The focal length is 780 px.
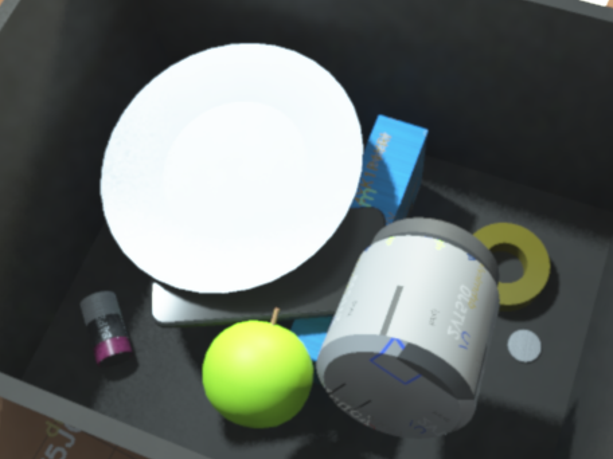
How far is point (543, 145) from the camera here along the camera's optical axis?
548 mm

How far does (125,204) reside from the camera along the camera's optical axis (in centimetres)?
51.1

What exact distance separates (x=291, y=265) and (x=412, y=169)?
0.120m

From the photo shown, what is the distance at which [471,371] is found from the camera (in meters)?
0.383

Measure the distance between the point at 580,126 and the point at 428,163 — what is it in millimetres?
146

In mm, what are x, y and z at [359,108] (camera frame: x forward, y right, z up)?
(603, 41, 95)

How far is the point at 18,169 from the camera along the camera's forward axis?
19.96 inches

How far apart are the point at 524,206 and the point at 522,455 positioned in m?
0.189

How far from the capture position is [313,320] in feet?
1.631

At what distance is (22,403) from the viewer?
1.197 ft

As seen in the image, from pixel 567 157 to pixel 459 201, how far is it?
0.315ft

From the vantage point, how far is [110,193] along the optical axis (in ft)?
1.684

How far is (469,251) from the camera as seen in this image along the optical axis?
0.423 m

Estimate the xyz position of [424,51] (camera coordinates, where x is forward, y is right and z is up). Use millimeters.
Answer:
(502, 76, 116)

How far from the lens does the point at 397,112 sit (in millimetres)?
586

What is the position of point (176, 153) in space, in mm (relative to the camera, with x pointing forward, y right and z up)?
(526, -87, 51)
